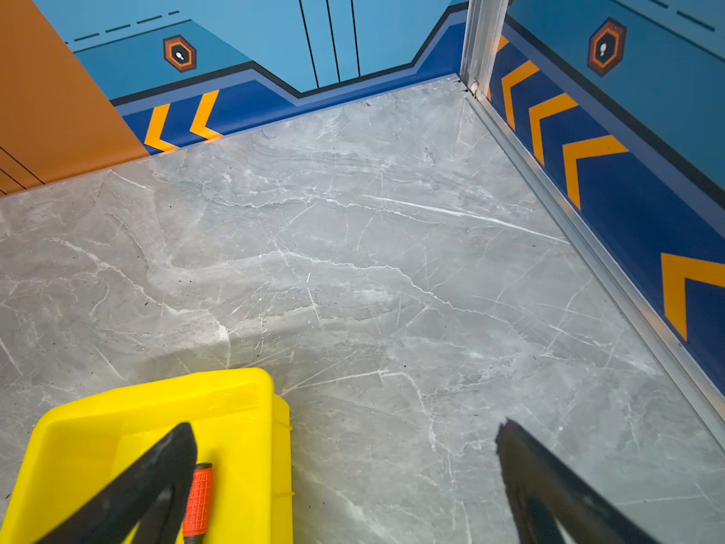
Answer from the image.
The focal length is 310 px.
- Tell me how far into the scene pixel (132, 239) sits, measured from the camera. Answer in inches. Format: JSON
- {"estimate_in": 15.9}
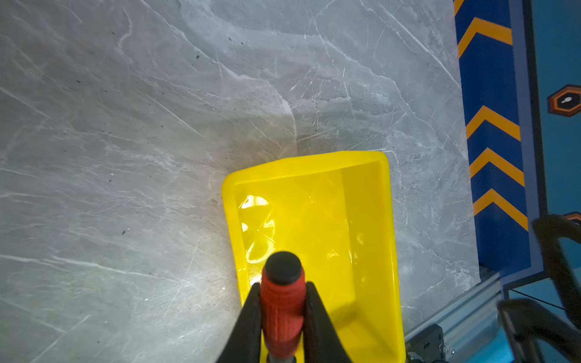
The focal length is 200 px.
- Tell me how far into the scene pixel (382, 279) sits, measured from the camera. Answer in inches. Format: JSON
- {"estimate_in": 10.2}
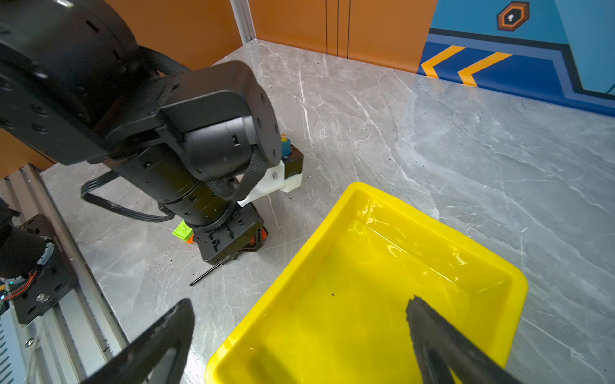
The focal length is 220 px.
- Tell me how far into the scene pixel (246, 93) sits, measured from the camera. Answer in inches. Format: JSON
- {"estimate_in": 5.1}
